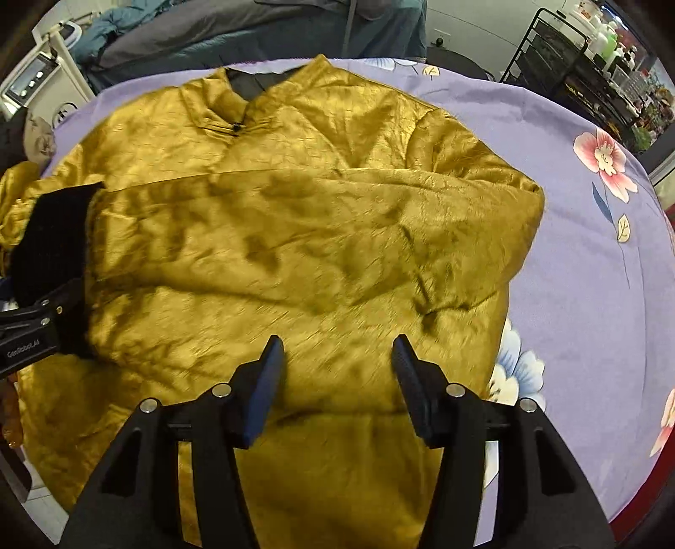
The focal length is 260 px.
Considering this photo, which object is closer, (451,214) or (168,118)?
(451,214)

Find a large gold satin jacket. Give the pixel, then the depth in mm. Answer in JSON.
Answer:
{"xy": [321, 237], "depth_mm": 157}

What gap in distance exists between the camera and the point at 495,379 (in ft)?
0.573

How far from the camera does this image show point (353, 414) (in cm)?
15.9

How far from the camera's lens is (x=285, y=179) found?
168 mm

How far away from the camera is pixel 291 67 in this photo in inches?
10.58

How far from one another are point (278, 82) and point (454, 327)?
11.79 inches

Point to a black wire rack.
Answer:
[582,68]

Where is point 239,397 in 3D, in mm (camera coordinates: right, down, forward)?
(-32, 41, 75)

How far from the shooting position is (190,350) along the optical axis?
14.6cm

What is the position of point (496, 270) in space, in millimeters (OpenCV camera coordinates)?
(106, -2, 148)

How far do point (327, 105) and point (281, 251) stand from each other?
6.55 inches

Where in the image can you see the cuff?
[51, 241]

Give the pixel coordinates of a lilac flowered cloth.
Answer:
(591, 262)

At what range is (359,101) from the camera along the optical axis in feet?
0.722

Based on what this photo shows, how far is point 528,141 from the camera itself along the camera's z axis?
0.232 meters

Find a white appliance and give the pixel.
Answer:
[38, 85]

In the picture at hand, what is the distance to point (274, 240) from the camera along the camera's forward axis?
159mm

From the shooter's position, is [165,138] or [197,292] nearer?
[197,292]

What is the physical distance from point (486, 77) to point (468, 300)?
43.74 inches

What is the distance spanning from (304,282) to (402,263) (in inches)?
2.39

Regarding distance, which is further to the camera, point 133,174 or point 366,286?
point 133,174
